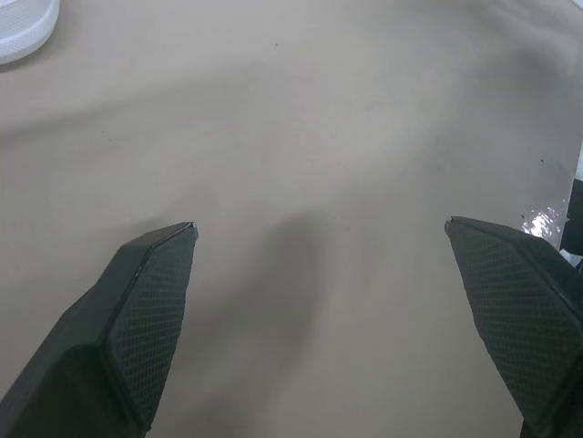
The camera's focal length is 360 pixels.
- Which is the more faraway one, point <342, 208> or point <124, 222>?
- Point <342, 208> is deeper.
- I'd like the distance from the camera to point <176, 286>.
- Roughly 0.083 m from the viewpoint.
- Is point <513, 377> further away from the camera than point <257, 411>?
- nope
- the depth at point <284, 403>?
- I'd estimate 0.110 m.
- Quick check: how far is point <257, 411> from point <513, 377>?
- 0.070 m or so.
